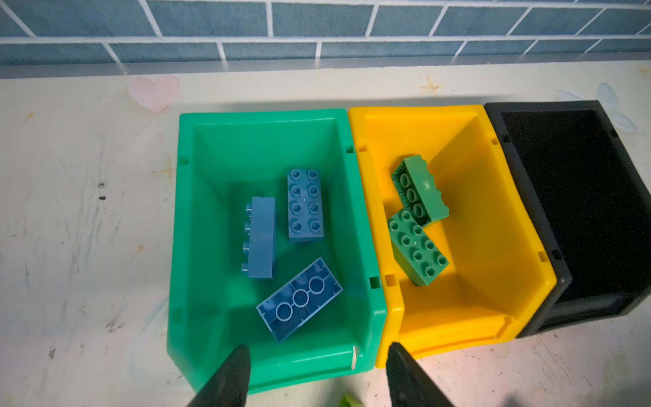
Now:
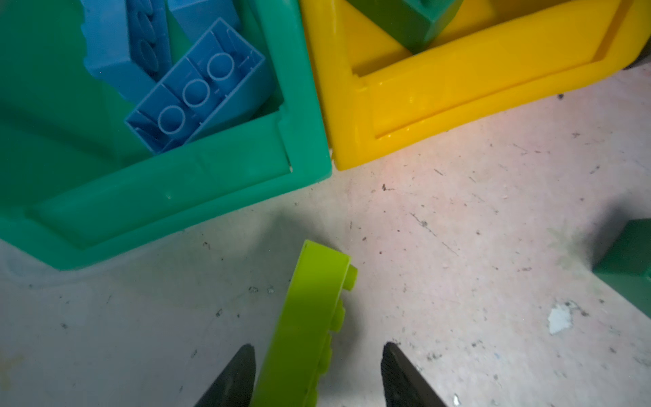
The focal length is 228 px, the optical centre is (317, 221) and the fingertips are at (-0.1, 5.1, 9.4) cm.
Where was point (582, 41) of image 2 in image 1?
[491, 330]
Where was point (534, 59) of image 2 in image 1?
[471, 334]
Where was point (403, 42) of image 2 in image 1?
[409, 277]
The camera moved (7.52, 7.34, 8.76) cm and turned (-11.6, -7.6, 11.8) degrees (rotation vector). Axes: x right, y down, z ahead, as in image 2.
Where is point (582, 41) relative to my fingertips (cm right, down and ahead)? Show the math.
In image 1: (491, 330)
Lens distortion: small, but non-square pixels can throw off triangulation
Estimated depth: about 8.2 cm
Right of the camera: about 9.5 cm
Down from the camera: about -6.1 cm
From the fingertips = (right, down, depth) - fingertips = (9.5, -6.1, 8.2) - (-0.1, 5.1, 9.4) = (9.6, -11.2, -1.2) cm
Between the fingers? no
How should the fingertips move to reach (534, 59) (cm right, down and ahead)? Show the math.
In image 1: (471, 334)
Lens distortion: small, but non-square pixels can throw off triangulation
Estimated depth: about 8.2 cm
Right of the camera: about 7.8 cm
Down from the camera: about -5.5 cm
From the fingertips = (right, down, depth) - fingertips = (7.8, -5.5, 8.2) - (-0.1, 5.1, 9.4) = (7.9, -10.6, -1.2) cm
Between the fingers? no
